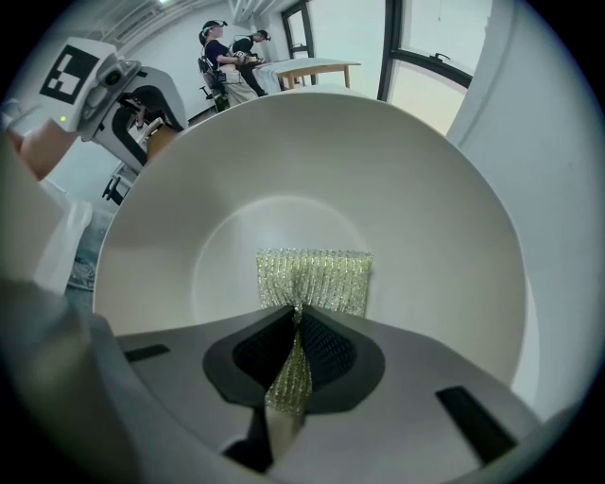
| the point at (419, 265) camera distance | 10.3 cm |
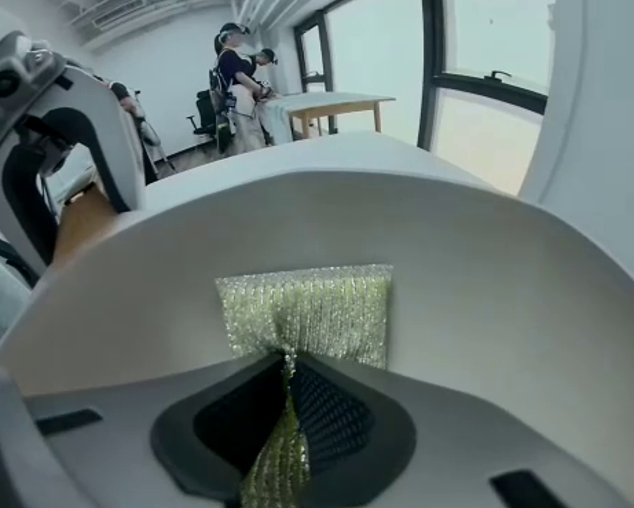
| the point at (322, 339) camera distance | 11.5 cm |
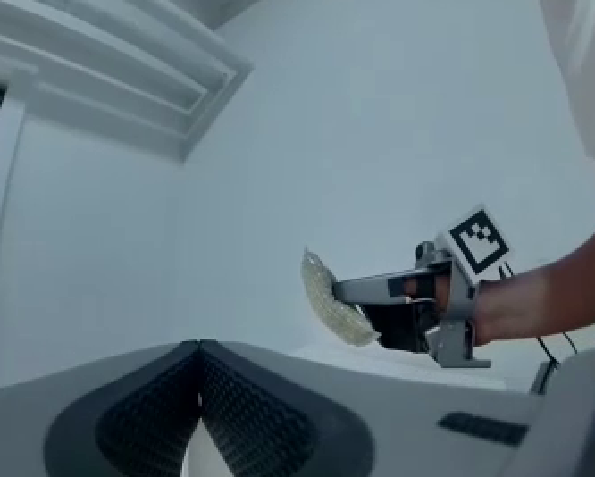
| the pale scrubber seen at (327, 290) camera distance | 30.7 cm |
